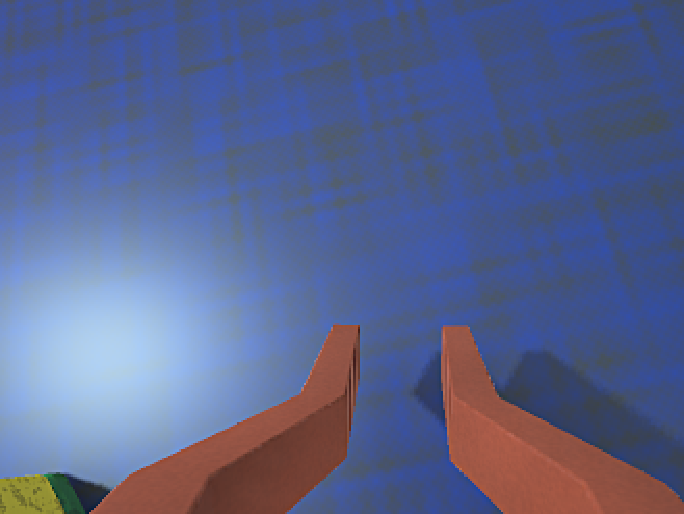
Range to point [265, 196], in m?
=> Close to 0.169 meters.
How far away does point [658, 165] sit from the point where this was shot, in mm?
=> About 147 millimeters from the camera.
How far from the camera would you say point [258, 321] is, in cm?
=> It's 15.9 centimeters away.
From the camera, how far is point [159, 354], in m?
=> Roughly 0.163 meters from the viewpoint.
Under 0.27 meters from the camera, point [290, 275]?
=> Yep
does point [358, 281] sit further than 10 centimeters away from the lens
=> Yep
